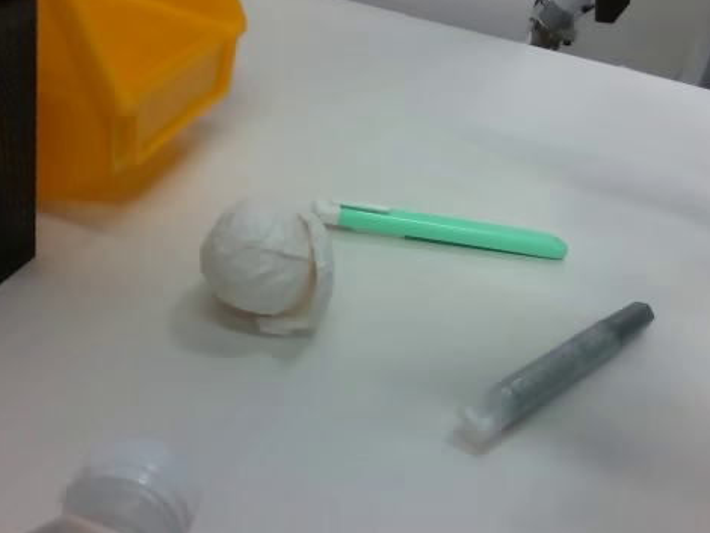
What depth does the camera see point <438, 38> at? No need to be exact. 73 centimetres
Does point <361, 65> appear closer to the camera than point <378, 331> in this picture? No
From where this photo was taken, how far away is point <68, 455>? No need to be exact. 29 centimetres
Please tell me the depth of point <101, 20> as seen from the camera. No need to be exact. 48 centimetres
